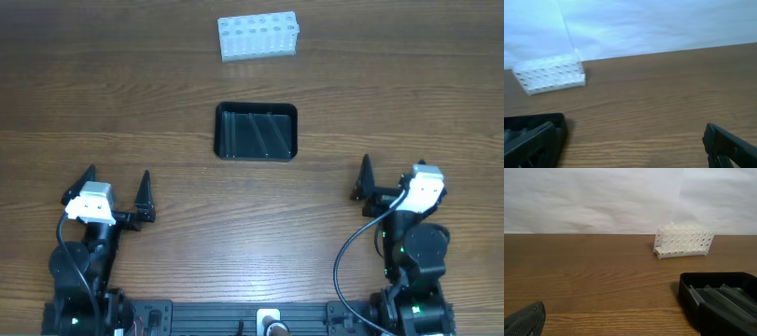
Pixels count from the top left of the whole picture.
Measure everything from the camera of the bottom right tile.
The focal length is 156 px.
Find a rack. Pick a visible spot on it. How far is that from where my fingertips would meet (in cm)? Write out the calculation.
Where the fingertips would meet: pixel (620, 311), depth ≈ 9.7 cm
Rack: pixel (683, 241), depth ≈ 46.6 cm
Forward = object depth - fingertip depth = 46.6 - 9.7 = 36.9 cm
Right of the fingertips ≈ 19.1 cm
Down from the fingertips ≈ -7.5 cm
Total distance = √(forward² + right² + down²) = √(36.9² + 19.1² + (-7.5)²) = 42.2 cm
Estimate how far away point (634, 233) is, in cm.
64.3
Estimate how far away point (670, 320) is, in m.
0.291
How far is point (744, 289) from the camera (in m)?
0.365
